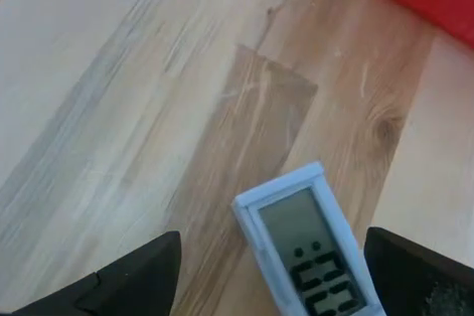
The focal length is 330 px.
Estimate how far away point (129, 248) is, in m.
0.12
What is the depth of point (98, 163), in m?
0.12
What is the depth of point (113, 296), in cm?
6.3
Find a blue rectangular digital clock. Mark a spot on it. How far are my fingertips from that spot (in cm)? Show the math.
Where the fingertips would meet: at (277, 241), depth: about 11.0 cm
Blue rectangular digital clock: at (291, 219), depth: about 12.5 cm
Ahead = object depth - fingertip depth = 12.5 - 11.0 = 1.5 cm
Right of the fingertips: about 0.7 cm
Down from the fingertips: about -0.5 cm
Straight-line distance = sqrt(ahead^2 + right^2 + down^2) = sqrt(1.5^2 + 0.7^2 + (-0.5)^2) = 1.7 cm
